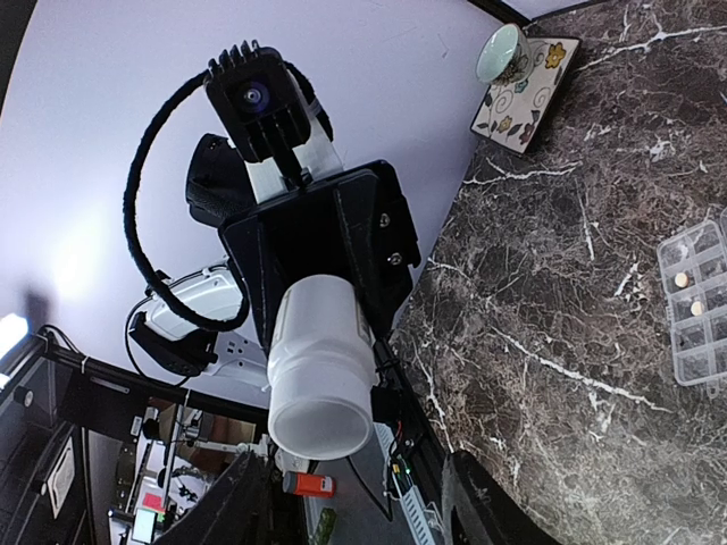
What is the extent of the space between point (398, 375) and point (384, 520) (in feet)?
0.87

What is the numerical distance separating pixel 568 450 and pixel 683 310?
17.3 centimetres

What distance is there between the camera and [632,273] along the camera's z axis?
1.026 ft

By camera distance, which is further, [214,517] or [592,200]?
[592,200]

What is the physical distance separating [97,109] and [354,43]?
496 mm

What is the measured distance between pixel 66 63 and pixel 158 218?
0.37 m

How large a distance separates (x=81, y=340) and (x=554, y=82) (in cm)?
102.6

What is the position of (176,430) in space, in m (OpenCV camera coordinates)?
(-0.474, 0.424, 0.918)

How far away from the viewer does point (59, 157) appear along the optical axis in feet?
1.91

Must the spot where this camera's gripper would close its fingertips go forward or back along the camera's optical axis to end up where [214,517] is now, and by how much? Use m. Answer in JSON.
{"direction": "back", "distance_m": 0.032}

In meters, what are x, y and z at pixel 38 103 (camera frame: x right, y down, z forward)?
(-0.611, -0.329, 0.533)

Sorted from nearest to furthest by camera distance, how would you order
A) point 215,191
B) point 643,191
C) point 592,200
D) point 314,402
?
point 314,402, point 215,191, point 643,191, point 592,200

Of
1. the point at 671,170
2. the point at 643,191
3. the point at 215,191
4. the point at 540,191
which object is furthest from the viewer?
the point at 540,191

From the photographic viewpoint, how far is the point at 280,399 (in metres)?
0.10

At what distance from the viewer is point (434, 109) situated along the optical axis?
69.3 centimetres

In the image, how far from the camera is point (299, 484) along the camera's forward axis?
2.467 feet

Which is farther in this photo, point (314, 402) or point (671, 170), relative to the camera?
point (671, 170)

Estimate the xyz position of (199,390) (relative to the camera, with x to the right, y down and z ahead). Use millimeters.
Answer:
(-348, 264, 810)

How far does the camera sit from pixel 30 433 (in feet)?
10.21

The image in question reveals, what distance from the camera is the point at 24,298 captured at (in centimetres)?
65.4

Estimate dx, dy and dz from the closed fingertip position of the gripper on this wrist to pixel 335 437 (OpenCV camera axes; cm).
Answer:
(-0.5, -0.7, 0.7)

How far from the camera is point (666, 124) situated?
295 mm

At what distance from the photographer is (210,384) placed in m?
0.81

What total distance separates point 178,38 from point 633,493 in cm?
88.3

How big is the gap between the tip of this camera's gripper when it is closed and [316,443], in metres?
0.01

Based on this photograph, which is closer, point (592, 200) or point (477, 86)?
point (592, 200)

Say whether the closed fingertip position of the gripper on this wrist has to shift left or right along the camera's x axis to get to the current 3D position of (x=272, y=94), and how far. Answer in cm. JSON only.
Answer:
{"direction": "left", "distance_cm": 3.5}
